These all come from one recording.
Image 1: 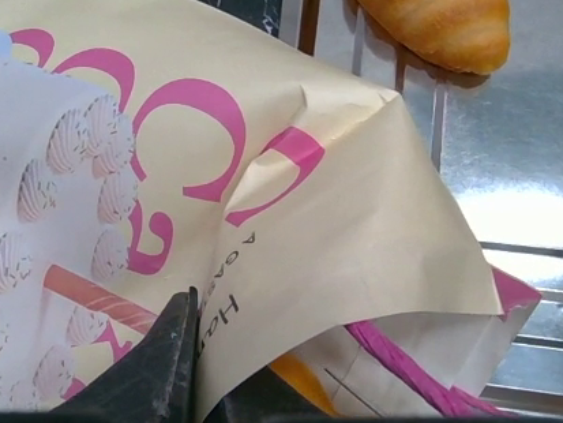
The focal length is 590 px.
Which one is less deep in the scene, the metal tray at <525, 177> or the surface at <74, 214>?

the surface at <74, 214>

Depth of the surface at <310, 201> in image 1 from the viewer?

approx. 11.4 cm

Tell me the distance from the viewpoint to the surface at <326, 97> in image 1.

approx. 13.4 cm

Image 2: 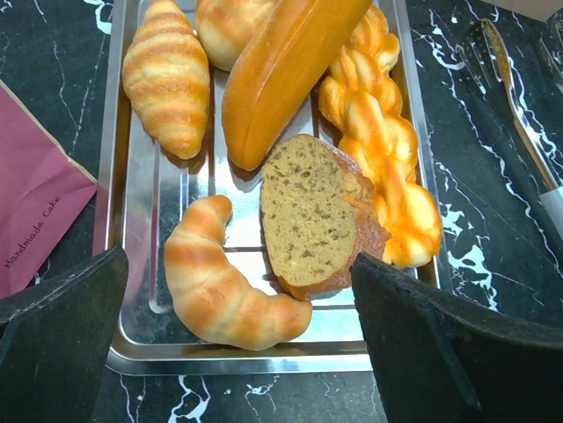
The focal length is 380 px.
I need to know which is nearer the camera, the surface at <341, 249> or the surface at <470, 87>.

the surface at <341, 249>

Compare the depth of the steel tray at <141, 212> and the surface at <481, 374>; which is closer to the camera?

the surface at <481, 374>

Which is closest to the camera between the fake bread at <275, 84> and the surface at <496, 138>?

the fake bread at <275, 84>

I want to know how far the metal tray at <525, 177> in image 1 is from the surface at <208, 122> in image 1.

approx. 21.5 cm

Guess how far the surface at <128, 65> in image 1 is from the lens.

approx. 16.3 cm

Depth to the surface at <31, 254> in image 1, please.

approx. 15.7 cm

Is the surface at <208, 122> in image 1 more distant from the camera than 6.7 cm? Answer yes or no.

yes

